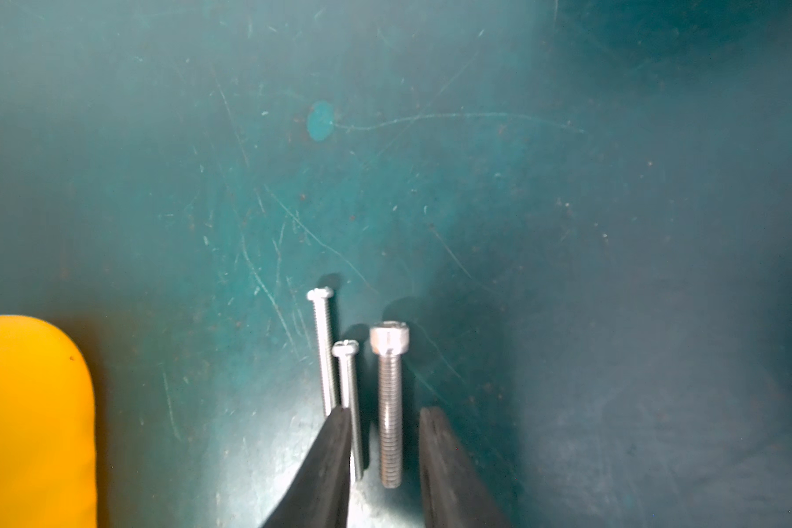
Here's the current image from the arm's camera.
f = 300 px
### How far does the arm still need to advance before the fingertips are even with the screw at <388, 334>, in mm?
13 mm.

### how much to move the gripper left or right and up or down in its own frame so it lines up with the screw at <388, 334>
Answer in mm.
Right: 5 mm, up: 26 mm.

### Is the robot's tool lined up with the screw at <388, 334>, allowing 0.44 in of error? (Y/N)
N

